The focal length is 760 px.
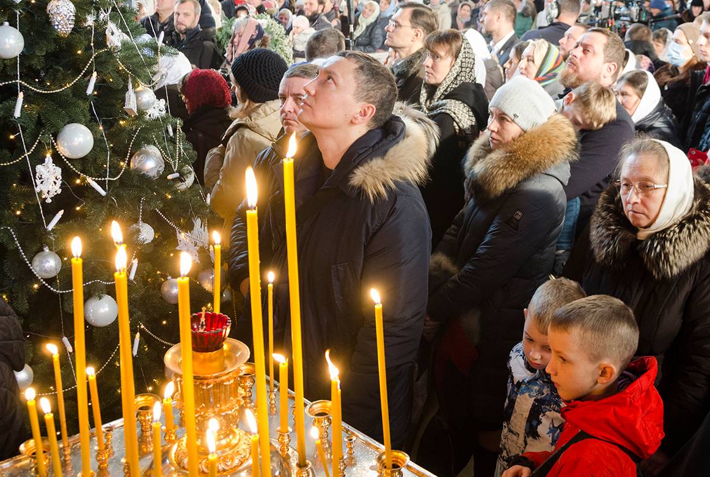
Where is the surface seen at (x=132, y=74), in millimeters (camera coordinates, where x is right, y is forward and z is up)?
(-821, 2860, 612)

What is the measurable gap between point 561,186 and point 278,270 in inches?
46.5

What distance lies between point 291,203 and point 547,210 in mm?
1868

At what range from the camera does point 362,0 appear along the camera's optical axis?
40.7ft

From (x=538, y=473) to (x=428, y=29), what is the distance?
11.2 ft

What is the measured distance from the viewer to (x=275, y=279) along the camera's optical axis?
250 centimetres

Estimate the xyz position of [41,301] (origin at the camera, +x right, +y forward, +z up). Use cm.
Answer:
(-114, 289, -23)

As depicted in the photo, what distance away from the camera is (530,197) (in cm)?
283

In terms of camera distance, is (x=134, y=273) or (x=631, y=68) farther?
(x=631, y=68)

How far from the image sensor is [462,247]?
307 cm

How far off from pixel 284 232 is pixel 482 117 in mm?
2051

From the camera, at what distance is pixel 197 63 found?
6.38 m

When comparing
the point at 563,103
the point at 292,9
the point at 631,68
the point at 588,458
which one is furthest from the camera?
the point at 292,9

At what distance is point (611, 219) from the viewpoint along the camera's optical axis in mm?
2439

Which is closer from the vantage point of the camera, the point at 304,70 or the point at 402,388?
the point at 402,388

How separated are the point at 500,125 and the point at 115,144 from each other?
1.48m

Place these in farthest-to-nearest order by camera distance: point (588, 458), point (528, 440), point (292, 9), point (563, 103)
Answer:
1. point (292, 9)
2. point (563, 103)
3. point (528, 440)
4. point (588, 458)

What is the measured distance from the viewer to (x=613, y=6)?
1065 cm

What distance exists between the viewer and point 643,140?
235cm

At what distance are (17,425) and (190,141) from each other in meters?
2.58

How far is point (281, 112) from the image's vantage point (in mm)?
3095

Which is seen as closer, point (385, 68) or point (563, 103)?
point (385, 68)

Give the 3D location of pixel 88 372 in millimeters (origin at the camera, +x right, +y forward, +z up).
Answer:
(-452, 1352, -227)
